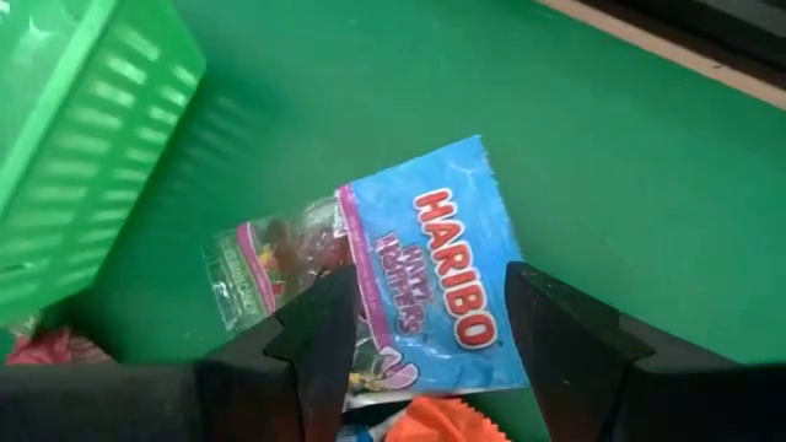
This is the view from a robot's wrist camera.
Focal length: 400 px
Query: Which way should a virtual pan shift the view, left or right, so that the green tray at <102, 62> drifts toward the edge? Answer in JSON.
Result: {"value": "right"}
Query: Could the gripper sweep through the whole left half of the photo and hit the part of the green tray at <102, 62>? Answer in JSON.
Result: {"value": "yes"}
